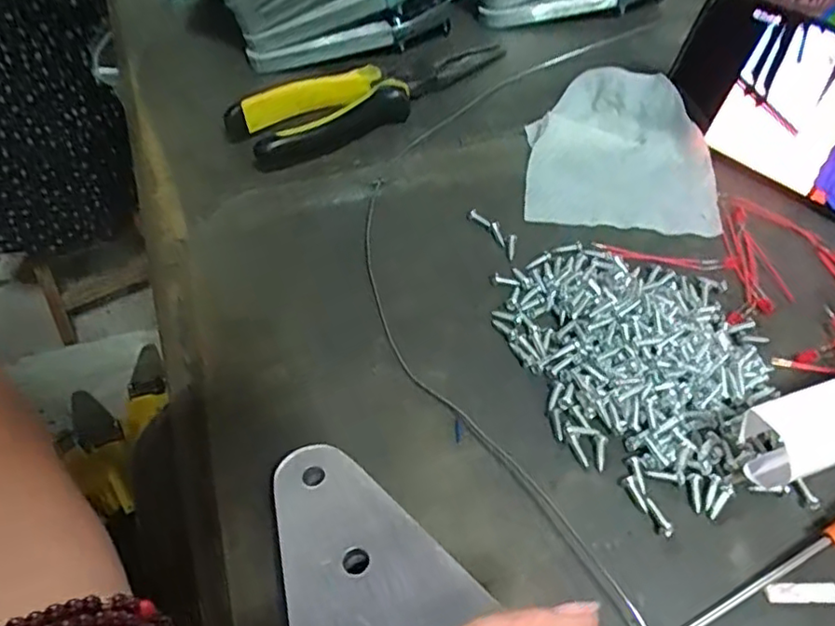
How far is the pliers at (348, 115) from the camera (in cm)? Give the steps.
Edge pixels: (229, 140), (506, 53)
Real size across the line of sight ≈ 17.3 cm
Size in the image = √((506 − 229)² + (140 − 53)²) = 290 px
Focal length ≈ 630 px
Distance = focal length × real size / size in the image = 630 × 17.3 / 290 = 37.6 cm
